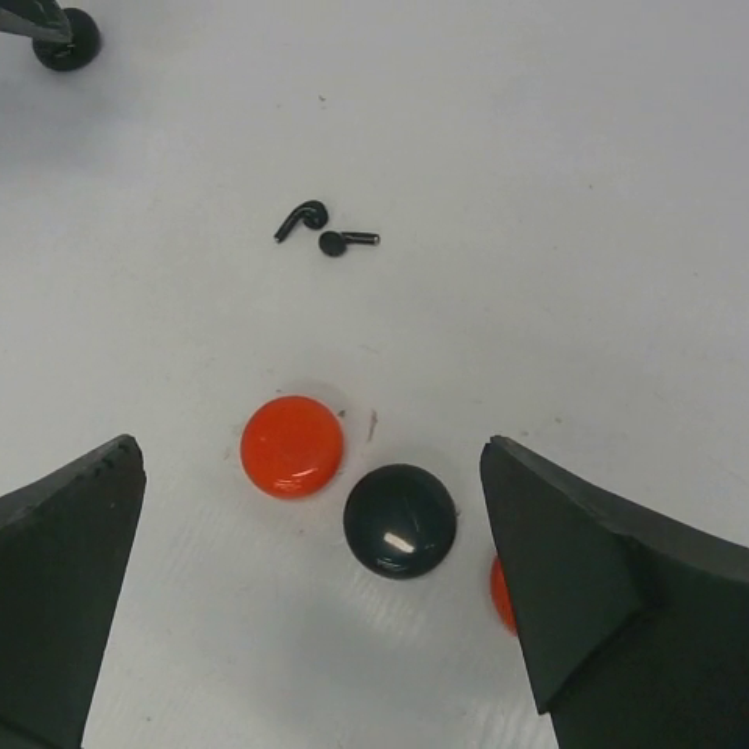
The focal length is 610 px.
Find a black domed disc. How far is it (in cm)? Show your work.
Location: (400, 520)
Opposite edges: (359, 481), (441, 563)
Size in the image = sqrt((441 - 359)**2 + (563 - 481)**2) = 116 px
Physical size ~ 4.8 cm
Distance = focal length * physical size / size in the image = 610 * 4.8 / 116 = 25.2 cm
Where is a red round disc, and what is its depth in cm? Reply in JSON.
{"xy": [292, 445], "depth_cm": 27.7}
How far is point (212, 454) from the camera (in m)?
0.30
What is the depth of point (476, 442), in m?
0.28
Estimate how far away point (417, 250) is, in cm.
32.6
